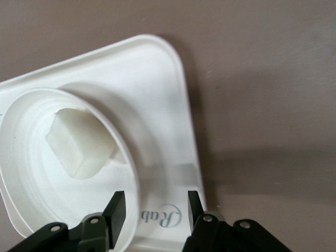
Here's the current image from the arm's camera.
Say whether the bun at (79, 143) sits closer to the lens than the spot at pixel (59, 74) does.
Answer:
yes
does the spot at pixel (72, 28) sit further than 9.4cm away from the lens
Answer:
yes
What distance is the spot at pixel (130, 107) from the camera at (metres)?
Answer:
It's about 0.192m away.
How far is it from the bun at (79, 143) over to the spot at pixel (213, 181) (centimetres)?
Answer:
Estimated: 12.1cm.
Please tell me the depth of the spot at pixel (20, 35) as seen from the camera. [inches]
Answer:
Estimated at 9.1in.
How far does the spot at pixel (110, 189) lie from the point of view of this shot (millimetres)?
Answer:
Roughly 226mm from the viewpoint.
